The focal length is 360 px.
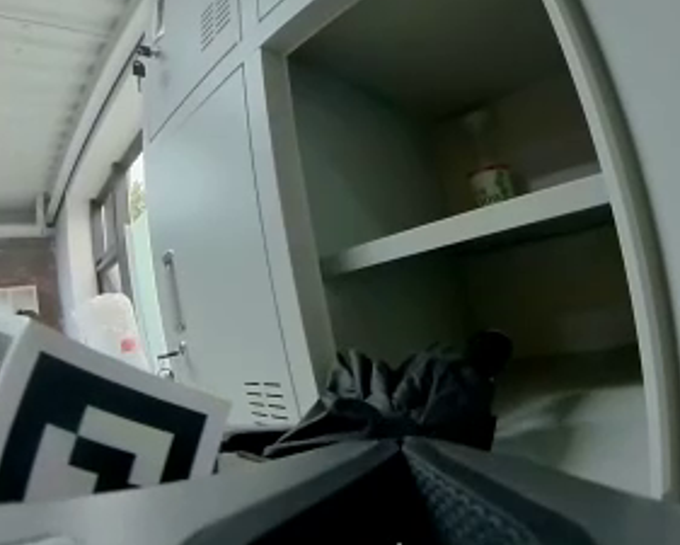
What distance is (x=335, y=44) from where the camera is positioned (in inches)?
13.05

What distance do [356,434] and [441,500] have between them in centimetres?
11.2

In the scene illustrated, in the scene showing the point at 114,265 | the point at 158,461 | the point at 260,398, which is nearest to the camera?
the point at 158,461

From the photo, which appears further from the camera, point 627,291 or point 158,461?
point 627,291

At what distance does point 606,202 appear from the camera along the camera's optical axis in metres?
0.183

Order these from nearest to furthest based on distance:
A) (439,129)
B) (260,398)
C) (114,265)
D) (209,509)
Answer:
(209,509), (260,398), (439,129), (114,265)

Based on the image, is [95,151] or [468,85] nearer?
[468,85]

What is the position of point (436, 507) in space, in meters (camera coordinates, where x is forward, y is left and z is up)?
(0.082, -0.023, -0.060)

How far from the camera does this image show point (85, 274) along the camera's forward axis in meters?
3.409

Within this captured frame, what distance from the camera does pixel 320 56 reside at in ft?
1.153

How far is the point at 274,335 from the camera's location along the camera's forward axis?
0.330 meters

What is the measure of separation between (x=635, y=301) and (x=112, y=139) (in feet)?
10.487

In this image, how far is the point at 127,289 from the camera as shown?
113.85 inches

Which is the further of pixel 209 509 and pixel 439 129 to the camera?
pixel 439 129

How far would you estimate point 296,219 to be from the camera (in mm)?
314

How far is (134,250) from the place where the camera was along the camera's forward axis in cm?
277.7

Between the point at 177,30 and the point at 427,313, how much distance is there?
53.1 cm

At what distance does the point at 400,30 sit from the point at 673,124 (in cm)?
29.7

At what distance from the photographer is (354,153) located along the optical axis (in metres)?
0.426

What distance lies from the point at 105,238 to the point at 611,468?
418.6 cm

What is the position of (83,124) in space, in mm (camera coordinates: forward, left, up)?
(2385, 1930, 1058)

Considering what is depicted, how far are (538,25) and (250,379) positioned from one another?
19.32 inches

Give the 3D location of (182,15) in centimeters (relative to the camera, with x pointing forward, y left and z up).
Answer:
(44.0, 23.2, 35.3)
